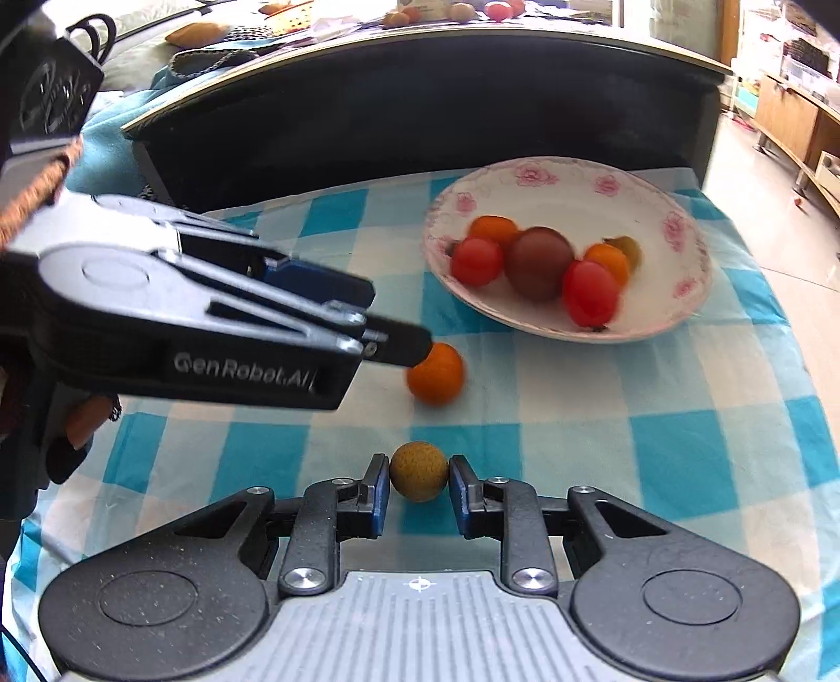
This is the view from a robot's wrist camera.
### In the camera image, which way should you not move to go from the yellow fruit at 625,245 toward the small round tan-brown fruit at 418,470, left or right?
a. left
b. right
b

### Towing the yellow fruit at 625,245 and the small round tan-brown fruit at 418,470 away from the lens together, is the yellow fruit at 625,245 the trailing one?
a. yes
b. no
b

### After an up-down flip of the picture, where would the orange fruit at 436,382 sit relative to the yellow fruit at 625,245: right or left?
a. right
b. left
b

